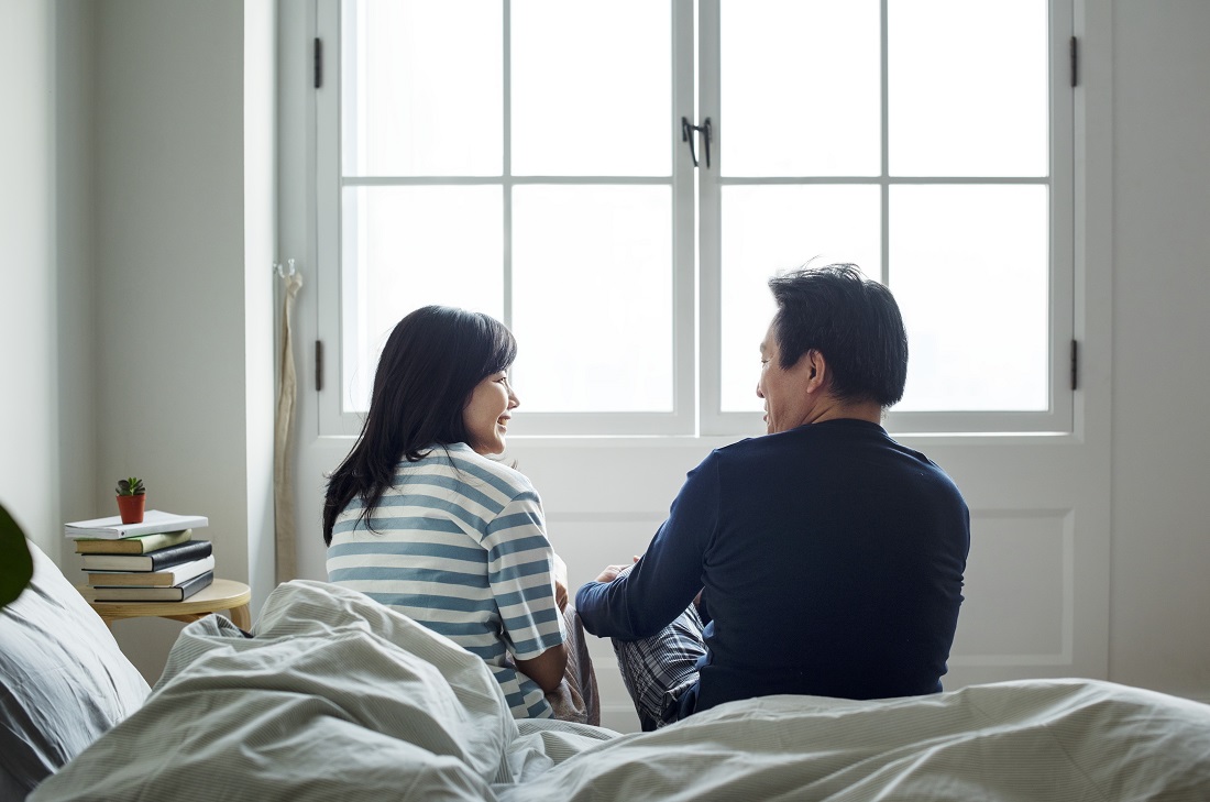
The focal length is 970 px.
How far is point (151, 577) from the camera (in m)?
2.02
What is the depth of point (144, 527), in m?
2.04
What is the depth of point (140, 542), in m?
2.02
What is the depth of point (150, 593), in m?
2.02
